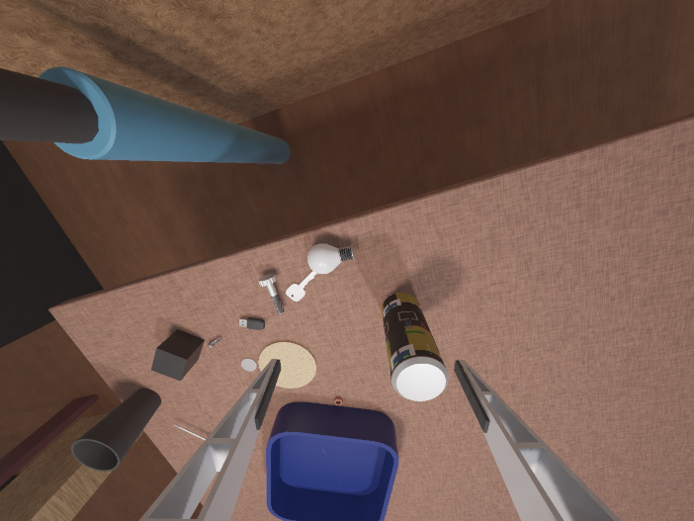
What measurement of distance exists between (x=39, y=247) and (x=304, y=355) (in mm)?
1352

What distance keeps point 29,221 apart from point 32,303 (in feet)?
1.090

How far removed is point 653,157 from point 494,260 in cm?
19.3

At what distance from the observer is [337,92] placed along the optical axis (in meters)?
0.896

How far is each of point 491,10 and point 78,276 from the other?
1808 mm

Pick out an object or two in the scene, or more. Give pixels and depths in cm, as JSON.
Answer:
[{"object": "coaster", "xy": [292, 363], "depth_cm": 40.2}, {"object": "can", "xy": [411, 350], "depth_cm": 24.2}, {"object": "coin", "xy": [248, 364], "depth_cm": 41.0}, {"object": "nut", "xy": [338, 402], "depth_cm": 42.7}, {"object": "plug", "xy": [252, 323], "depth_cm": 37.4}, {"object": "key", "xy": [299, 289], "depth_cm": 35.7}]

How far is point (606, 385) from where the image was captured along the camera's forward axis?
15.38 inches

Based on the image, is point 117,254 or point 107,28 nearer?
point 107,28

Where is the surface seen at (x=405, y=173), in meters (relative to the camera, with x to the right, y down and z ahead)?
(0.226, -0.332, 0.977)

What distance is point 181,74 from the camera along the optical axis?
1.706ft

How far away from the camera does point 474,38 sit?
2.700ft

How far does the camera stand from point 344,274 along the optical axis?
0.349 metres

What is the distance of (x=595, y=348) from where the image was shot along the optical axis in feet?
1.212

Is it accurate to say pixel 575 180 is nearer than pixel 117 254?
Yes

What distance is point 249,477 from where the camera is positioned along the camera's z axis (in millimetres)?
513

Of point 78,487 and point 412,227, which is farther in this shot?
point 78,487

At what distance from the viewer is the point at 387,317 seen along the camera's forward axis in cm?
31.6

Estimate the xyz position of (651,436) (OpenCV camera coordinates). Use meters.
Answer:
(0.505, 0.291, 0.422)
